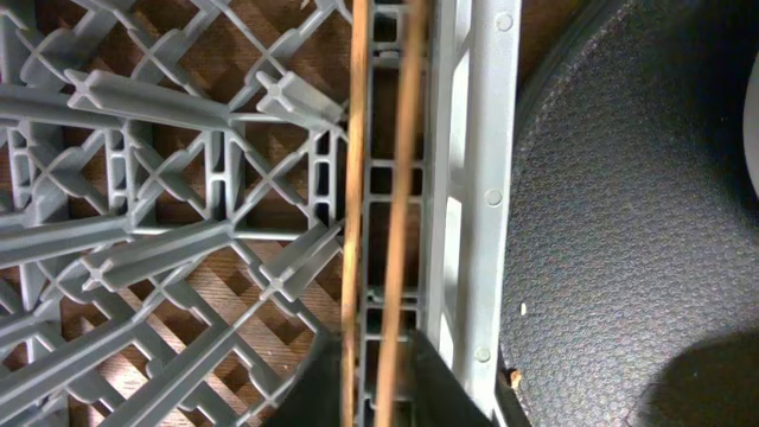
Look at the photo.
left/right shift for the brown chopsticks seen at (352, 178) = 1.1 centimetres to the left
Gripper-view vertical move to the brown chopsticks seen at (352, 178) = up
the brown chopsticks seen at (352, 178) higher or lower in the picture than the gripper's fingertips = higher
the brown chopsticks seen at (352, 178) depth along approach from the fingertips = 8.8 centimetres
